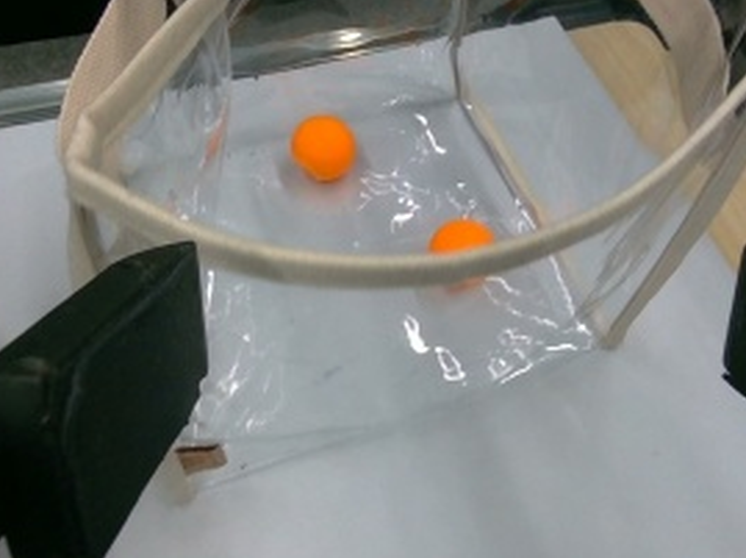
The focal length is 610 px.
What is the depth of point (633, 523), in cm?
30.1
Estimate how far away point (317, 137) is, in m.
0.38
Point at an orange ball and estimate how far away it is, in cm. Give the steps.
Position in the image: (323, 137)
Edge pixels: (301, 122), (348, 169)
Size in pixels = sqrt((348 - 301)^2 + (169 - 122)^2) = 66 px
Real size: about 4.2 cm
Depth = focal length * real size / size in pixels = 610 * 4.2 / 66 = 38.8 cm
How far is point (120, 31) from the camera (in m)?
0.23
